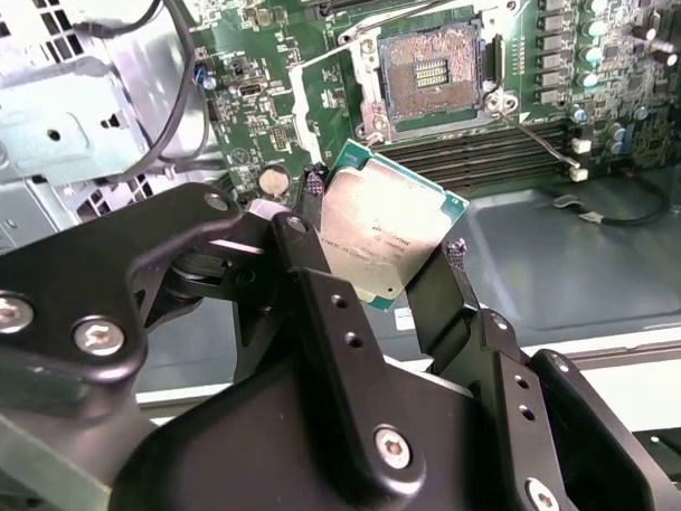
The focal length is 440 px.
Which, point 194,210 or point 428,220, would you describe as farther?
point 428,220

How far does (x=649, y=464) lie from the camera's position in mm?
90

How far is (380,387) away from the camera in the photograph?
7.3 centimetres

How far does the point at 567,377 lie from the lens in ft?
0.359

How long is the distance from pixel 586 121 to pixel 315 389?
28.2cm

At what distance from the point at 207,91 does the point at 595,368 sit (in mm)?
262

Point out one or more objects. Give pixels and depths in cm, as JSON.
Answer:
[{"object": "cpu", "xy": [374, 238], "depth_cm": 15.0}]

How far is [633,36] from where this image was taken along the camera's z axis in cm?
25.1

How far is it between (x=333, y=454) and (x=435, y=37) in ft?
0.815

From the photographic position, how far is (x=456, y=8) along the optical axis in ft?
0.801

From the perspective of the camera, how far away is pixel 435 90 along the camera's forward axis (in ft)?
0.883

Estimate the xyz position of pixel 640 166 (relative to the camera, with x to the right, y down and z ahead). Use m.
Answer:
(0.204, -0.061, 0.297)

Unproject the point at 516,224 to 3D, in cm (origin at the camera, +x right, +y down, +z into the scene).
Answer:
(11.5, -2.1, 29.0)

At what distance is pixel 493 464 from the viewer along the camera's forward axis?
0.075m

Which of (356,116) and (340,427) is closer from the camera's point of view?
(340,427)

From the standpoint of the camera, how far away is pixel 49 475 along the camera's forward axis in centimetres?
5.7

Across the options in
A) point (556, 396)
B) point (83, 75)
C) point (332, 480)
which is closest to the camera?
point (332, 480)

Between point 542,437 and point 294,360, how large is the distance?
0.161ft
